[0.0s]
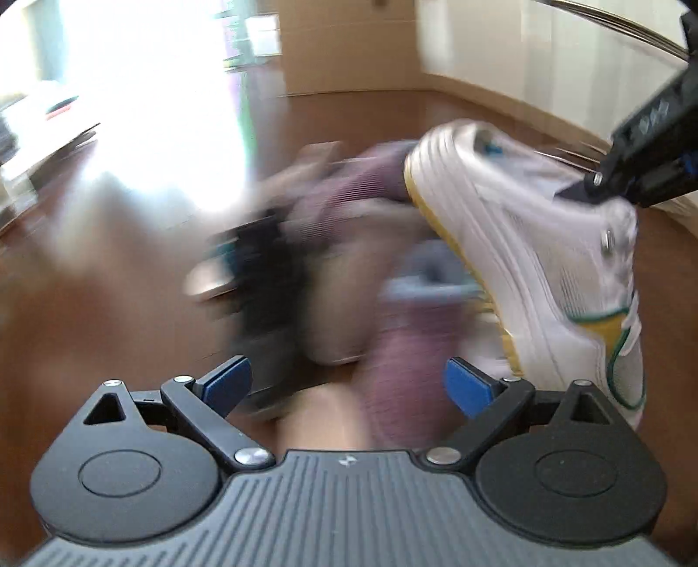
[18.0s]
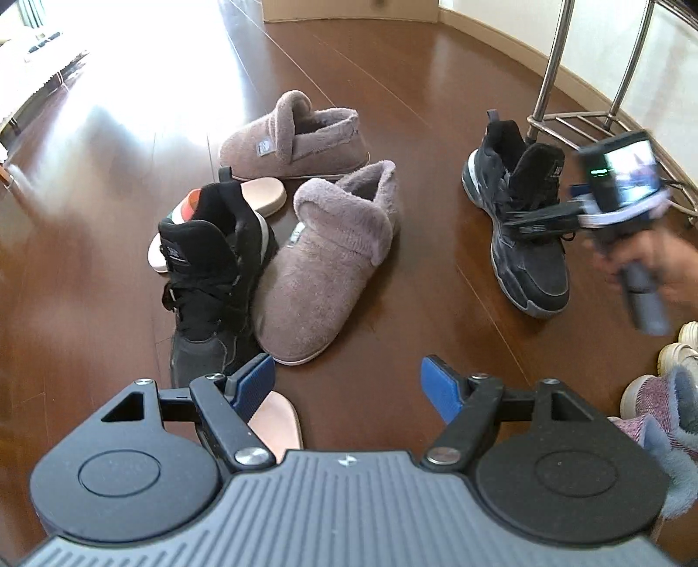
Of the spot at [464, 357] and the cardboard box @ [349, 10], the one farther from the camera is the cardboard box @ [349, 10].
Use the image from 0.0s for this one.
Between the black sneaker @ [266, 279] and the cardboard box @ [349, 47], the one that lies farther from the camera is the cardboard box.
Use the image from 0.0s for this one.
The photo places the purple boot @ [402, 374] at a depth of 32 cm.
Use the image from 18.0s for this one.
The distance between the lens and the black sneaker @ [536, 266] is 32 cm.
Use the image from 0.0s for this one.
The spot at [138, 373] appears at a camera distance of 41 cm.
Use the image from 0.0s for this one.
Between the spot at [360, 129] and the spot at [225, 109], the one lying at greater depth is the spot at [225, 109].
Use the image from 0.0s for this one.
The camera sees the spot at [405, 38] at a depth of 114 cm.
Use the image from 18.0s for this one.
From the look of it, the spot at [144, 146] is 61 cm from the camera.
